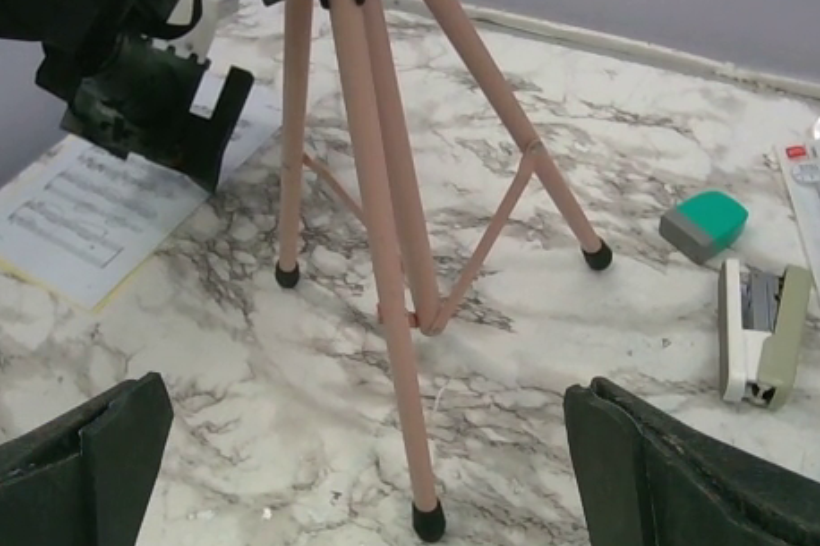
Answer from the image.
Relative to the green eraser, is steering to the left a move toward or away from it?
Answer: Away from.
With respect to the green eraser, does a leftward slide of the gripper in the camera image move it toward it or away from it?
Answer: Away from it.
